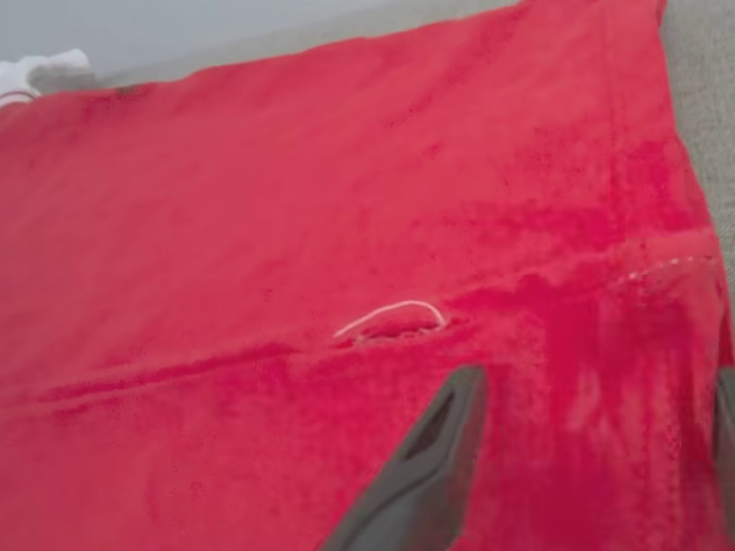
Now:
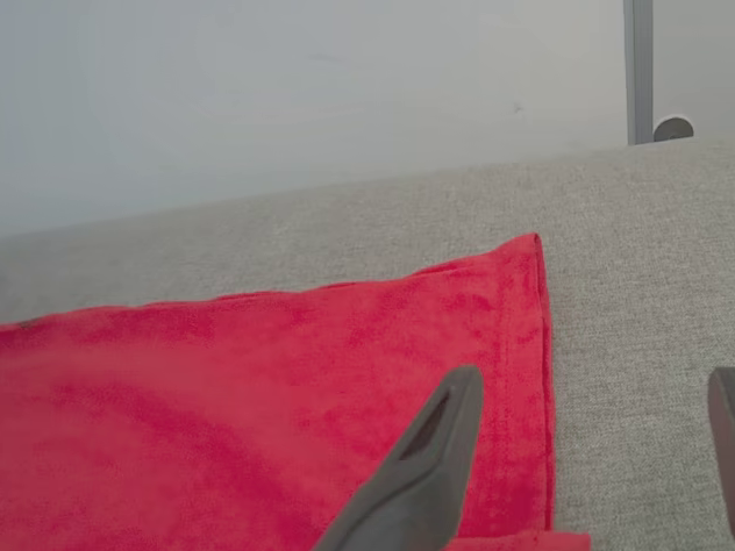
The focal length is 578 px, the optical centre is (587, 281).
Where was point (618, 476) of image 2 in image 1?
out of view
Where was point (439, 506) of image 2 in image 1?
on the gripper
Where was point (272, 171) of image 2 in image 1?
out of view
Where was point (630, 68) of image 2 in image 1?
out of view
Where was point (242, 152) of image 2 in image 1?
out of view
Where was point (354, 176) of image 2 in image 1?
out of view
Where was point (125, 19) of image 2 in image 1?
out of view
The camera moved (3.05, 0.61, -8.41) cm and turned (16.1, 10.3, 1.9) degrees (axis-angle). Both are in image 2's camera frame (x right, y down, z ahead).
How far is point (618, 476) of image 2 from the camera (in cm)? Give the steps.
Match in image 1: out of view, so can't triangulate
Estimated depth ≈ 18.0 cm
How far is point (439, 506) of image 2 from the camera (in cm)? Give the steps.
Match in image 1: it moves with the camera, so can't triangulate
Estimated depth ≈ 8.3 cm
